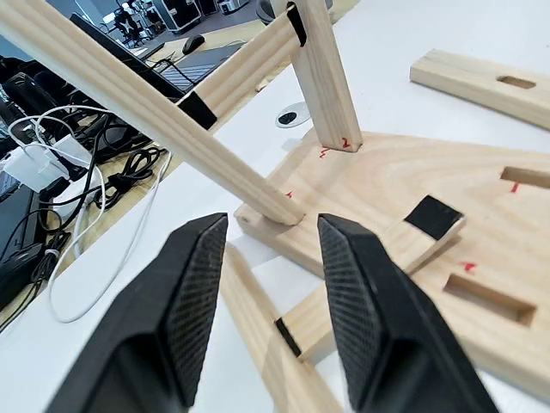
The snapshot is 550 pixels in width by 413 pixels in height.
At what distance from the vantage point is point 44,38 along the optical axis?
10.6cm

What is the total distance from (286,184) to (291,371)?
15.1 centimetres

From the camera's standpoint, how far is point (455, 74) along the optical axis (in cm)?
26.4

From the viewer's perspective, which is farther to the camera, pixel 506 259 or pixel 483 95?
pixel 483 95

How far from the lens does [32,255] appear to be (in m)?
0.39

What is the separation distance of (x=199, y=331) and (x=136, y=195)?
408 millimetres

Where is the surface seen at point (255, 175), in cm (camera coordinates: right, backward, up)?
(-1.2, -18.1, 2.6)

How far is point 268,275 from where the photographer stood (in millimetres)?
220

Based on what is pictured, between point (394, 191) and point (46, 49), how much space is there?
211 mm

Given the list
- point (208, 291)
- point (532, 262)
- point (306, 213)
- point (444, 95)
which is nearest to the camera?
point (208, 291)

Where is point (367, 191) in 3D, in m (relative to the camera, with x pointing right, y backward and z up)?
(0.073, -0.203, 0.017)

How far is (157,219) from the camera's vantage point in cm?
34.2

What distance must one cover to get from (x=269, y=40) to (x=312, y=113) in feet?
0.24

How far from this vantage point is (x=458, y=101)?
0.27m

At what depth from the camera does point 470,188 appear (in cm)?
17.1

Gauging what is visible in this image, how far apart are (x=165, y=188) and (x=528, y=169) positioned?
39.3 centimetres

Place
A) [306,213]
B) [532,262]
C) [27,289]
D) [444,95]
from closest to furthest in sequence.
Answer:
1. [532,262]
2. [306,213]
3. [444,95]
4. [27,289]

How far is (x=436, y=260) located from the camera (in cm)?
15.1

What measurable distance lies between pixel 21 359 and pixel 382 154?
420 millimetres

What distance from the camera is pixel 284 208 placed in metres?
0.20

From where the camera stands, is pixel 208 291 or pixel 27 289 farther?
pixel 27 289

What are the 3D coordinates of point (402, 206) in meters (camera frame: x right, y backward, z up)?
(0.090, -0.182, 0.005)

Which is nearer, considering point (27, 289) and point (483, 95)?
point (483, 95)
